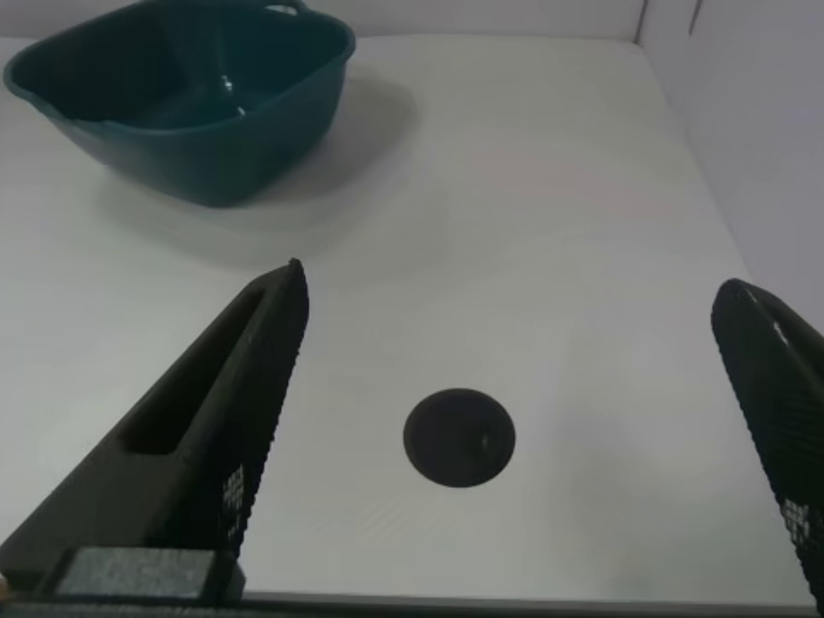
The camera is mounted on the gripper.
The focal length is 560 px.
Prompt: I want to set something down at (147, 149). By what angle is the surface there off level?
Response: About 67 degrees

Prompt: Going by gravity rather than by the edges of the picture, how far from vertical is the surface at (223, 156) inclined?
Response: About 25 degrees

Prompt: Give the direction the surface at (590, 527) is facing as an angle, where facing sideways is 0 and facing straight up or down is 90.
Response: About 90 degrees

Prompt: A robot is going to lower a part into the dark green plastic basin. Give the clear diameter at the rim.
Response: About 209 mm

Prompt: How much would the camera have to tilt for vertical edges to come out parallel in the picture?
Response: About 47 degrees

